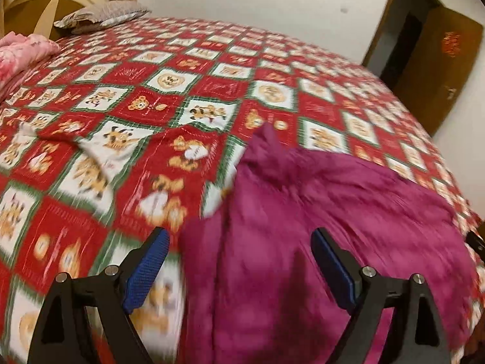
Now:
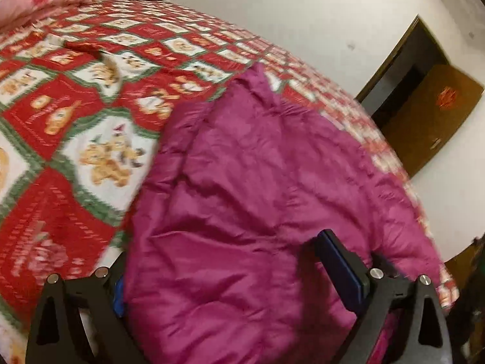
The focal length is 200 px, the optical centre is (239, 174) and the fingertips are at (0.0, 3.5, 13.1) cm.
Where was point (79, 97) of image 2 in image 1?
[76, 232]
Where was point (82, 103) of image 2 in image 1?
[82, 244]
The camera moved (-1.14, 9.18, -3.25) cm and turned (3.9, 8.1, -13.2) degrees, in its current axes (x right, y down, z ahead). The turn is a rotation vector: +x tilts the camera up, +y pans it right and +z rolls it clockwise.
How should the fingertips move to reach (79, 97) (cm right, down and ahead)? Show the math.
Match in image 1: (76, 232)
Lens distortion: too large to triangulate
Depth by eye: about 13.0 cm
Right of the camera: about -14.8 cm
Down from the camera: about -7.1 cm
From the fingertips = (right, down, depth) - fingertips = (-14.8, -7.1, 13.0) - (0.0, 3.5, 13.1) = (-14.8, -10.6, -0.1) cm
Would the fingertips close on that exact spot? no
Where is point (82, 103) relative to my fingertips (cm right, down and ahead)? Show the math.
Match in image 1: (82, 244)
Lens distortion: too large to triangulate
Depth by eye: about 12.9 cm
Right of the camera: about -14.0 cm
Down from the camera: about -6.4 cm
From the fingertips = (right, down, depth) - fingertips = (-14.0, -6.4, 12.9) - (0.0, 3.5, 13.1) = (-14.0, -9.9, -0.2) cm
Would the fingertips close on that exact spot? no
